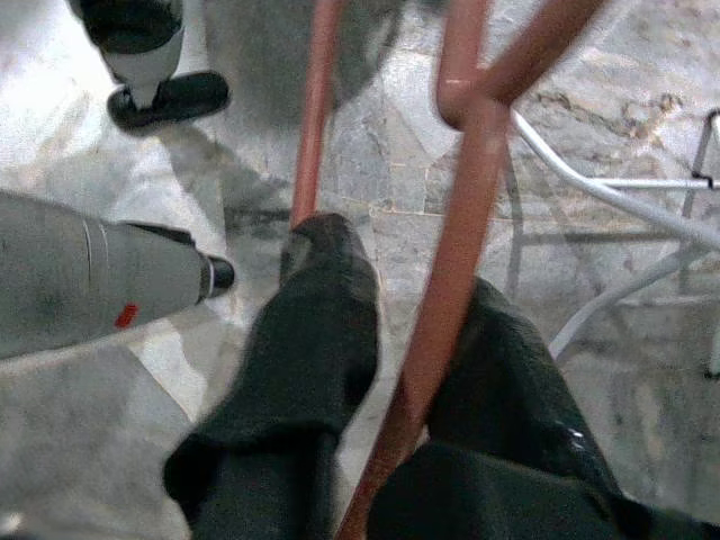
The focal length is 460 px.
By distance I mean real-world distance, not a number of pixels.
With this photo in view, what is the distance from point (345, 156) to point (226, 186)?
189mm

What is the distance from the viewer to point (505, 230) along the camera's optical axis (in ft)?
2.41

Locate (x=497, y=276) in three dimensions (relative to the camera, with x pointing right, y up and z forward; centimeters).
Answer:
(23.2, -2.1, 74.3)

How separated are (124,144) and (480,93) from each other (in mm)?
730

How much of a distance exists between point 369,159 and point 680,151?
563 millimetres

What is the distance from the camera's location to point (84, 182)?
68.0cm

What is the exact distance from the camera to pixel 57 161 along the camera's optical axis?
2.225ft

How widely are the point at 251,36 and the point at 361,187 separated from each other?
284 mm

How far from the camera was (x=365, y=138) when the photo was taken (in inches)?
28.25

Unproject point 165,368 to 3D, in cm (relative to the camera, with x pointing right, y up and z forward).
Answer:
(-28.7, -15.9, 68.5)

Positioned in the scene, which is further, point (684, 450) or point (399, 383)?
point (684, 450)

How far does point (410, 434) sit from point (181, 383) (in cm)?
69.1

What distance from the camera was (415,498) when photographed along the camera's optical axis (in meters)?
0.06

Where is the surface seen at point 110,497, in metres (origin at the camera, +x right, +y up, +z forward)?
(-0.364, -0.350, 0.674)

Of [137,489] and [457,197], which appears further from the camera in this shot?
[137,489]

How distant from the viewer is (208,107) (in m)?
0.67

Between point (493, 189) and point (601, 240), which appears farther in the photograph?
point (601, 240)

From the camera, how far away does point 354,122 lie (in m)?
0.72

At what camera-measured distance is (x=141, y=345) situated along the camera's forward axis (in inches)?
26.88

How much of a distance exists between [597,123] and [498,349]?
0.85m

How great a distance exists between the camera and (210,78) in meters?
0.66
